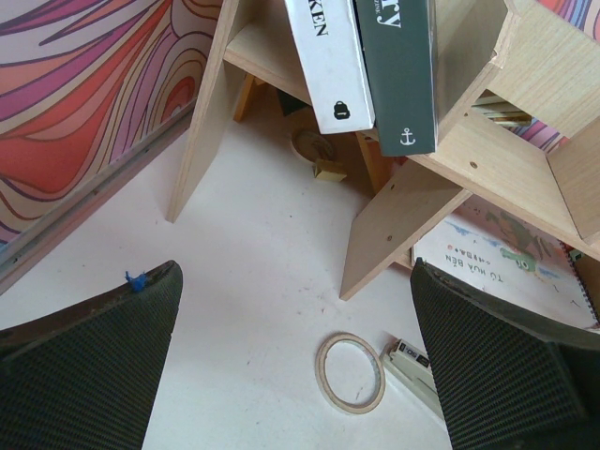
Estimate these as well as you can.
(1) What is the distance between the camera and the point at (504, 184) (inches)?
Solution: 14.0in
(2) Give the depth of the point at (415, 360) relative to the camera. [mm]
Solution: 450mm
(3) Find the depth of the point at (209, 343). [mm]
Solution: 398mm
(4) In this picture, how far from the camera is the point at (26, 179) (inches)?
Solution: 15.4in
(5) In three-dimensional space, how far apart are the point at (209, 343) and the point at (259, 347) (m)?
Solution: 0.057m
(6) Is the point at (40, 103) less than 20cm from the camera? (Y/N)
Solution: N
